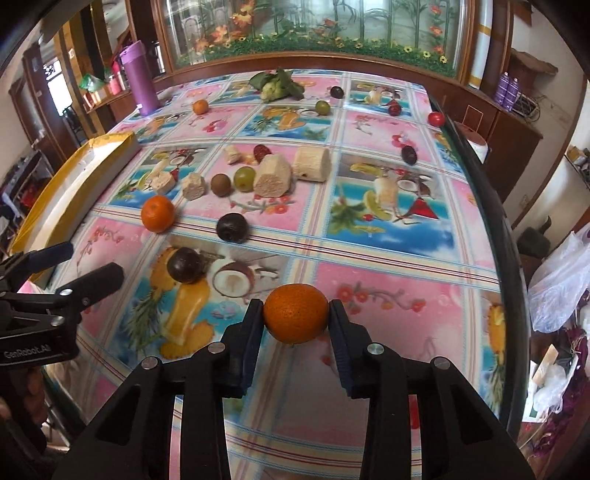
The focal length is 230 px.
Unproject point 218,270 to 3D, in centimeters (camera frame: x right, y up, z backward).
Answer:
(-5.8, -1.9, -16.9)

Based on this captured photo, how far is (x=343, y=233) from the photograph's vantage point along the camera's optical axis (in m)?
0.18

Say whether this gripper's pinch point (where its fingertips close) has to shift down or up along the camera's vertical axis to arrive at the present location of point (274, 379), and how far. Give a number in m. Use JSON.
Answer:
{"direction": "down", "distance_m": 0.045}

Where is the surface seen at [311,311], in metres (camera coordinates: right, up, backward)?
(0.008, -0.030, -0.103)

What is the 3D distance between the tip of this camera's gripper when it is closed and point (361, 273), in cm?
6.1

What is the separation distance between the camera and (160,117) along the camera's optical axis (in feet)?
1.29

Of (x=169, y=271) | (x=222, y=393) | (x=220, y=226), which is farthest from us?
(x=220, y=226)

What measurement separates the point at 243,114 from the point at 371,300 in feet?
1.14

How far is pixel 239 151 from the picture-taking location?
236 millimetres

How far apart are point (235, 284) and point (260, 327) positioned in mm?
68

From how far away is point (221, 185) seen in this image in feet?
0.66

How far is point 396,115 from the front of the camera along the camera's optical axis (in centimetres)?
31.9

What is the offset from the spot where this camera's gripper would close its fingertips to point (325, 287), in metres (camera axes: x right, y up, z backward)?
(0.021, 0.008, -0.028)

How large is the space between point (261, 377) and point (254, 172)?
174 millimetres

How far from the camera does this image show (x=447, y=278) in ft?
0.50

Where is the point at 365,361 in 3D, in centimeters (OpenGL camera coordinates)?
(2.6, -4.2, -7.2)

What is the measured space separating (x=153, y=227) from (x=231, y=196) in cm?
8.2

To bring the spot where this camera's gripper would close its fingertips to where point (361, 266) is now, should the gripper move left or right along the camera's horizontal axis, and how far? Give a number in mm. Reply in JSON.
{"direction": "right", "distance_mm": 50}

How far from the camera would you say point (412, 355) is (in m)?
0.12

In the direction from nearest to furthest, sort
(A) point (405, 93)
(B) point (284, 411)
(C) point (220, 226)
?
(B) point (284, 411)
(C) point (220, 226)
(A) point (405, 93)

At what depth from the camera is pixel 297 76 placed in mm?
410

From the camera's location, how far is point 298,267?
0.17 meters

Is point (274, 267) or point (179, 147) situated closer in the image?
point (274, 267)

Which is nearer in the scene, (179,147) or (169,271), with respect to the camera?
(169,271)

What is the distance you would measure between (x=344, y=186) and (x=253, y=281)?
0.13 metres

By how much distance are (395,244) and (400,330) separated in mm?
71

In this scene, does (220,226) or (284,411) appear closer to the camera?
(284,411)
